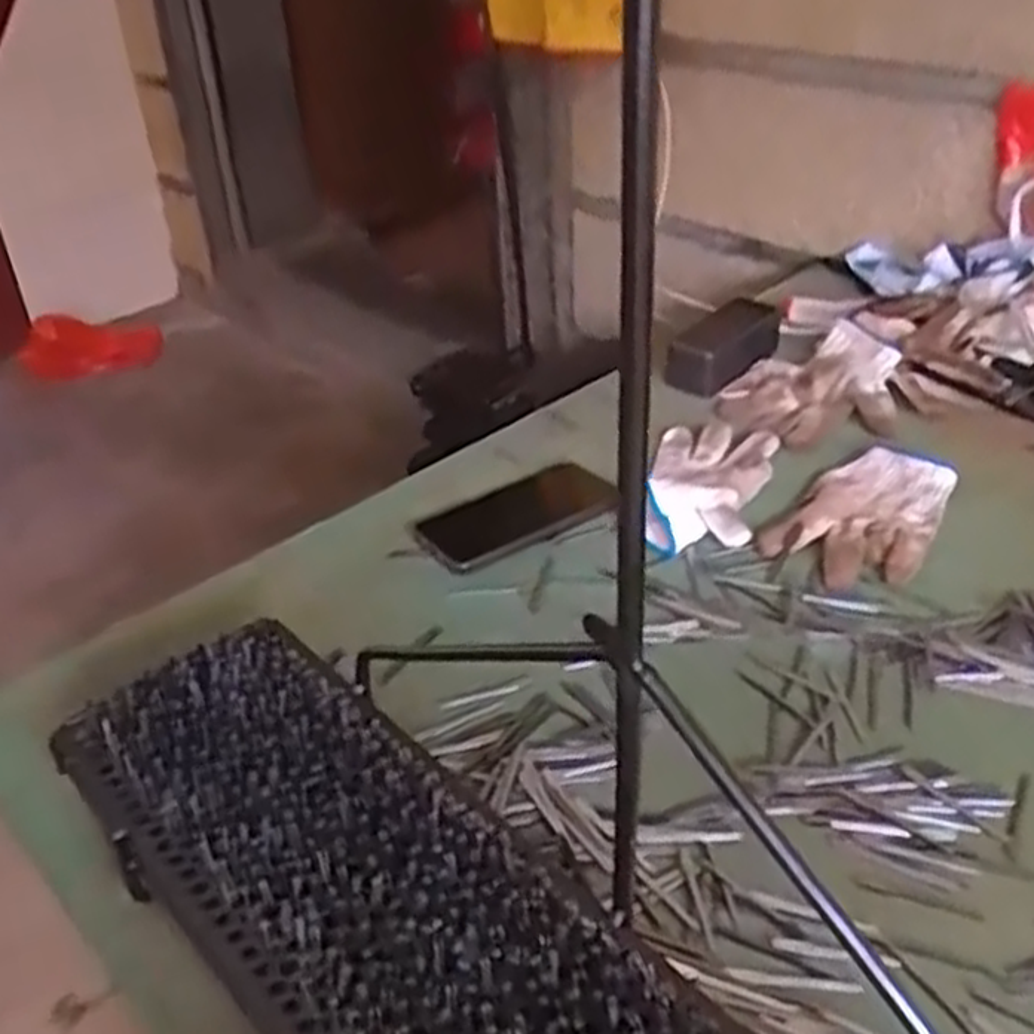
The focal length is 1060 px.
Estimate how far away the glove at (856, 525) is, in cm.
83.2
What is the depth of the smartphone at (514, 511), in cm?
84.1
